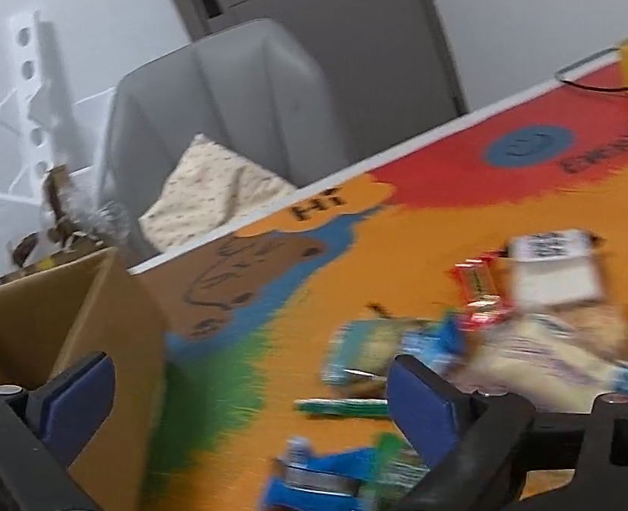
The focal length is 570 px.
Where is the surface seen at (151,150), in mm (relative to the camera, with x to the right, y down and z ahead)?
(-331, -215, 1123)

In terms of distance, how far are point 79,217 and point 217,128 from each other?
839 mm

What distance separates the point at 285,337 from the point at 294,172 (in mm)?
776

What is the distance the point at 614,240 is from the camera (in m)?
0.360

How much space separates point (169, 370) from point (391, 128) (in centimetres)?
187.4

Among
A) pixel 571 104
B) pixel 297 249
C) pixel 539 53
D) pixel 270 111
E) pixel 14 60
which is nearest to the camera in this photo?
pixel 297 249

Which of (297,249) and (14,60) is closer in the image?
(297,249)

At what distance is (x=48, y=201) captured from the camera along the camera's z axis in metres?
1.737

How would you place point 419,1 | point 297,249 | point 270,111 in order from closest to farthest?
1. point 297,249
2. point 270,111
3. point 419,1

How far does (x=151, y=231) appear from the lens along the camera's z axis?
1079mm

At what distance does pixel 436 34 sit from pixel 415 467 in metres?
2.060

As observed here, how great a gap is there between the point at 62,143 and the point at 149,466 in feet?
5.721

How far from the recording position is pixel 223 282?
0.517 meters

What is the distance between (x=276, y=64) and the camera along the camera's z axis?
3.555 ft

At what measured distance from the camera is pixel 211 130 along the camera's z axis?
1159 millimetres

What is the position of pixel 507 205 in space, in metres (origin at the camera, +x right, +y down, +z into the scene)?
(0.161, -0.039, 0.453)

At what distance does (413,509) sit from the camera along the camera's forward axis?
6.4cm

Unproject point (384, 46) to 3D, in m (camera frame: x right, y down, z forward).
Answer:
(0.274, -0.771, 2.020)

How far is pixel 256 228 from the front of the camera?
59.4 cm

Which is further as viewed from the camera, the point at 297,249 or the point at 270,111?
the point at 270,111

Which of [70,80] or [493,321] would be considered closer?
[493,321]

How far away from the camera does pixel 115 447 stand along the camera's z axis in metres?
0.285

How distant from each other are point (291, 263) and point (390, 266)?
0.100 metres
